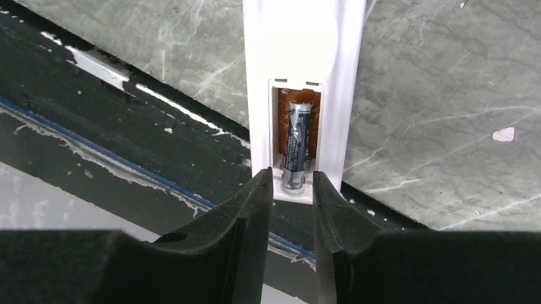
fingertip distance (the battery at (294, 166)) (centimeters) ... 1.0
